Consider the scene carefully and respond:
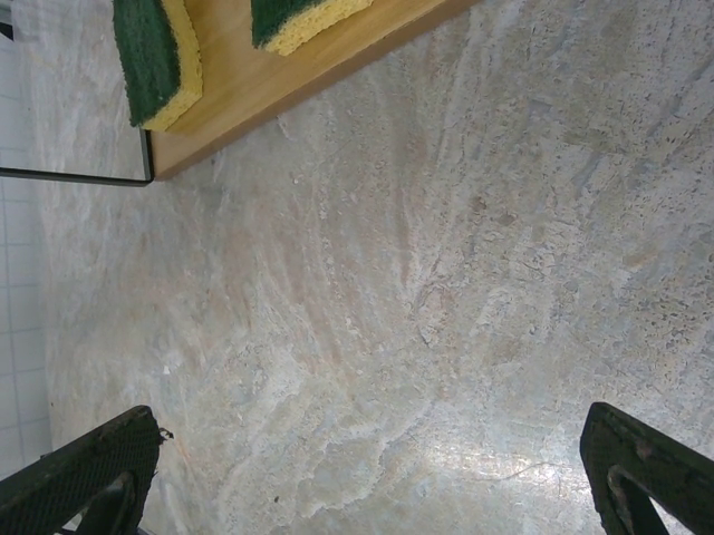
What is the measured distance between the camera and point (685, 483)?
6.5 centimetres

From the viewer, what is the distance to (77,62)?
0.484m

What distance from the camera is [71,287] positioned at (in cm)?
54.4

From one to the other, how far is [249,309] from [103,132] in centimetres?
29.7

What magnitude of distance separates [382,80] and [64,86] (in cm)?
50.0

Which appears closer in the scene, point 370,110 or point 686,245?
point 686,245

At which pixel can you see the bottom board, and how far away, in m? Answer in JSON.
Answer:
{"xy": [290, 84], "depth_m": 0.231}

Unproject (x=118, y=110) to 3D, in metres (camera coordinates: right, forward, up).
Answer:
(-0.232, 0.413, 0.150)

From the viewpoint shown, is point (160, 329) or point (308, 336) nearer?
point (308, 336)

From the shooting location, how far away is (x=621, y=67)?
0.462 feet

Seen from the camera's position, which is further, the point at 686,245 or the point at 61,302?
the point at 61,302

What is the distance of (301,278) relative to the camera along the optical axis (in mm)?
251

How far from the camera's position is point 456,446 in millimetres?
190

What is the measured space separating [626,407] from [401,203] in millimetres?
119

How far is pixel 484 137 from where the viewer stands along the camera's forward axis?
17.4 centimetres

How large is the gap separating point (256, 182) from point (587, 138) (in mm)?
192

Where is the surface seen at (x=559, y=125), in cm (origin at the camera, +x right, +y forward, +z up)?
(7.1, 15.5, 5.1)

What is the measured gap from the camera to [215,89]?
0.915 ft
